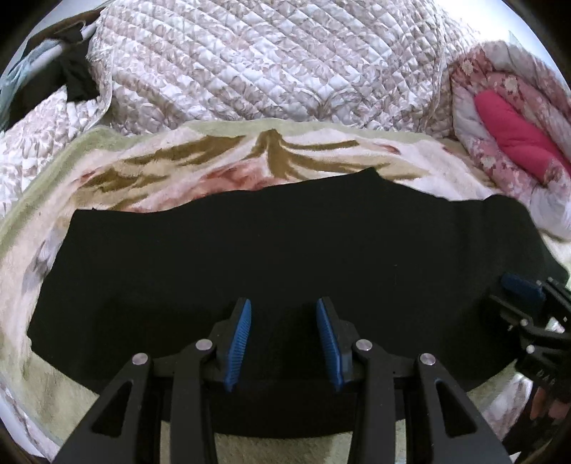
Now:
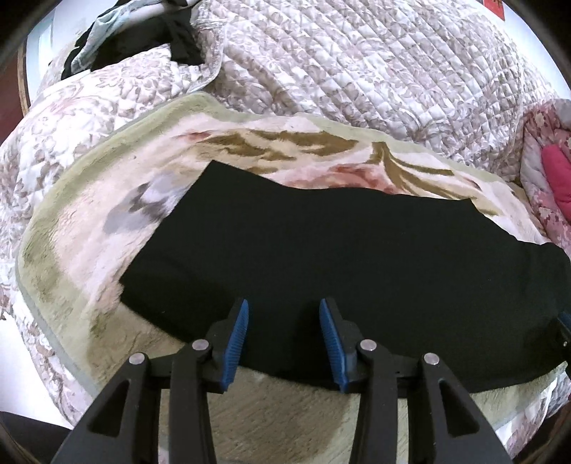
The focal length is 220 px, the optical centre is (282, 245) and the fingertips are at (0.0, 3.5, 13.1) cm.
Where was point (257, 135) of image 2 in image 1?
[131, 163]
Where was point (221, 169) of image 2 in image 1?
[87, 214]
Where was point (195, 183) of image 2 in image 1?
[66, 236]
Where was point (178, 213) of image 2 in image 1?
[54, 269]
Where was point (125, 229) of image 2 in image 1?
[28, 290]
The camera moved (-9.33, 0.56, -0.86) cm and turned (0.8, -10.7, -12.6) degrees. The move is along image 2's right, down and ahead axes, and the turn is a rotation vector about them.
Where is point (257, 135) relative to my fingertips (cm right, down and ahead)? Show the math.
Match in image 1: (131, 163)
Lens distortion: too large to triangulate
Estimated depth: about 26.3 cm
Right of the camera: about -3.3 cm
Down from the camera: about -14.5 cm
Offset = (right, down, depth) - fingertips = (-3.3, -14.5, 26.3) - (0.0, 3.5, 13.1) = (-3.3, -18.0, 13.2) cm
Is that point where the fingertips would close? no
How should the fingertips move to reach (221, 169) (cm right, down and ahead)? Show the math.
Match in image 1: (87, 214)
Lens distortion: too large to triangulate
Estimated depth: about 18.4 cm
Right of the camera: about -5.5 cm
Down from the camera: about -6.8 cm
Offset = (right, down, depth) - fingertips = (-5.5, -6.8, 18.4) - (0.0, 3.5, 13.1) = (-5.5, -10.3, 5.3) cm
Is that point where the fingertips would close? no
